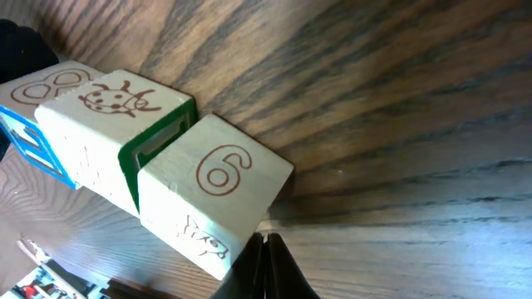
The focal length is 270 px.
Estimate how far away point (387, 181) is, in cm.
6.8
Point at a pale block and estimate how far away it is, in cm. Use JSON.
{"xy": [211, 182], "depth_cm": 6.9}
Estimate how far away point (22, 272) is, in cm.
65.4
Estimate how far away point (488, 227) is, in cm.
6.3
